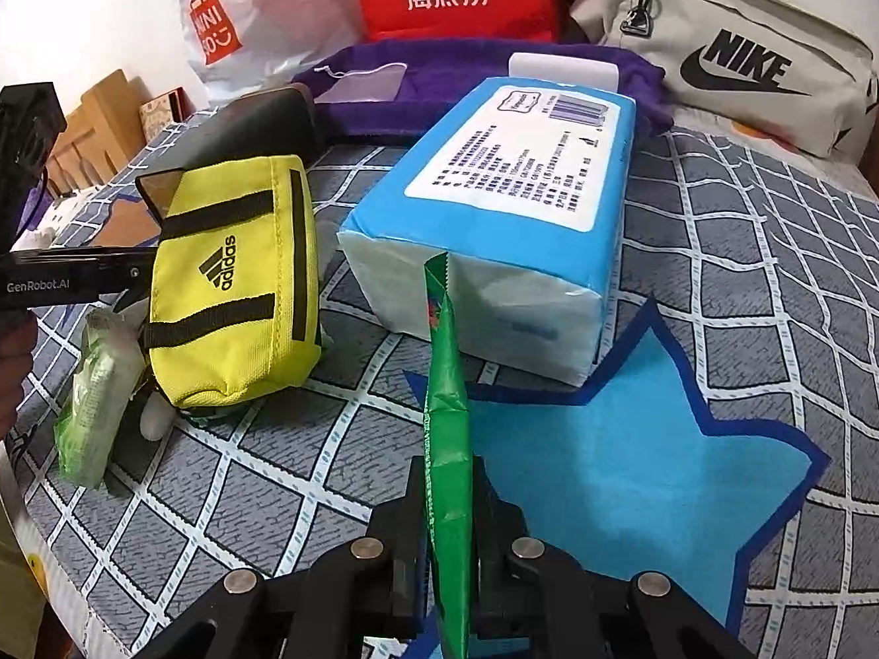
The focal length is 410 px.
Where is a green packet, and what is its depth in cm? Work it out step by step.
Pixel: (449, 444)
Edges: (425, 491), (473, 490)
Size in pixels = √((473 - 425)² + (491 - 490)²) = 48 px
Physical size ≈ 1.1 cm
Depth = focal length × physical size / size in pixels = 410 × 1.1 / 48 = 9.4 cm
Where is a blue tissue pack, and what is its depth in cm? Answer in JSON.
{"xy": [505, 207], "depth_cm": 12.0}
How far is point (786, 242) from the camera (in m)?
0.177
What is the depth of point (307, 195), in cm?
15.3
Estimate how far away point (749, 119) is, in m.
0.266
